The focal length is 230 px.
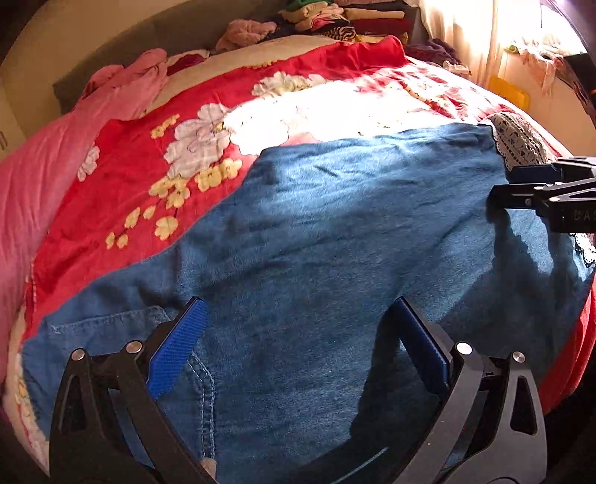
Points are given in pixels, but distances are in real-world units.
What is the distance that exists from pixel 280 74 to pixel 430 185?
0.33 metres

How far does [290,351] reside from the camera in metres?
0.09

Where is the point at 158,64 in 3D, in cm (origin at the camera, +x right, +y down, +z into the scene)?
(-86.0, -107.7, 91.6)

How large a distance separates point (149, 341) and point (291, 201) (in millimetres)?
105

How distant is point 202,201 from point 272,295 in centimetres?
10.6

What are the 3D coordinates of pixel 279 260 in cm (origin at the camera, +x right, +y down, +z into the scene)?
(-0.9, 1.1, 11.6)

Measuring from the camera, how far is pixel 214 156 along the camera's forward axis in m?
0.20

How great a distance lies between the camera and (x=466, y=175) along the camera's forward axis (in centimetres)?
13.5

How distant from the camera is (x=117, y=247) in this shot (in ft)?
0.54

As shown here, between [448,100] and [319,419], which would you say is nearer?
[319,419]

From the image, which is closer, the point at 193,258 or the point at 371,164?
the point at 193,258

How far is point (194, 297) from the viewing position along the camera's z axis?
10.0cm

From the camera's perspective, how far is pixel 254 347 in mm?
94

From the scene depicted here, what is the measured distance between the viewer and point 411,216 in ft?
0.40

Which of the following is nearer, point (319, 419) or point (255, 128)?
point (319, 419)

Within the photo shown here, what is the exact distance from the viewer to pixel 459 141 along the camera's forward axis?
0.15 m

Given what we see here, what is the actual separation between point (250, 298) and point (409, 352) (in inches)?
3.08
